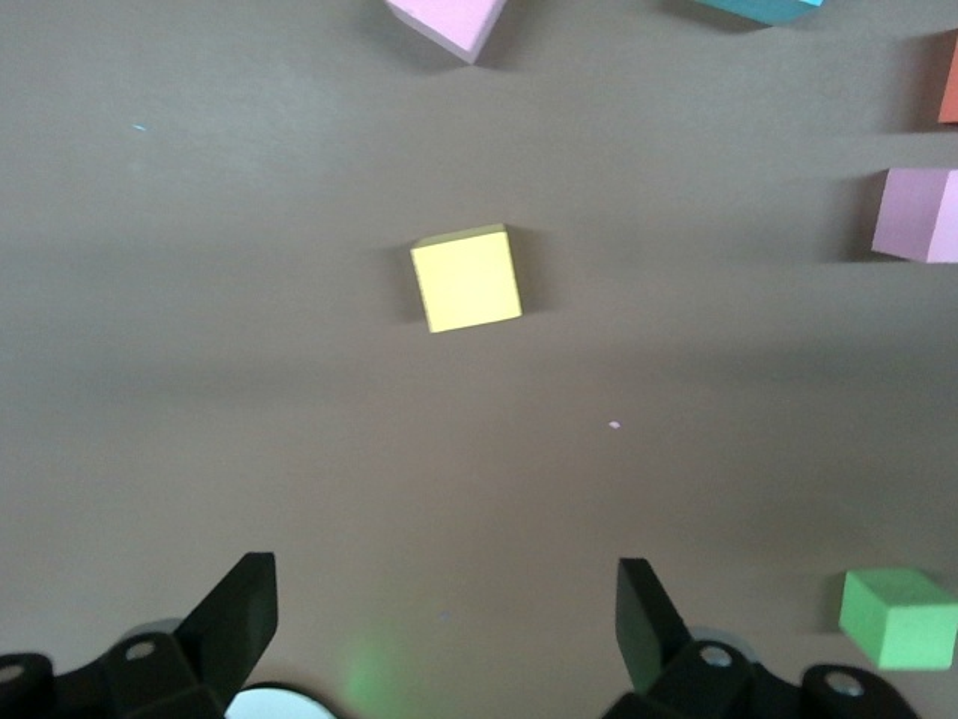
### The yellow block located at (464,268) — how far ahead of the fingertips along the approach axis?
24.1 centimeters

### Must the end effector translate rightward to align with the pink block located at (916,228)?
Yes

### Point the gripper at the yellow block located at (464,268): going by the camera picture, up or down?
Up

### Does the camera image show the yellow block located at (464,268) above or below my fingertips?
Above

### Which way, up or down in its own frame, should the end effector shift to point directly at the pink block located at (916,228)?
Up

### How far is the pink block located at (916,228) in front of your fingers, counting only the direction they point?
24.4 centimeters

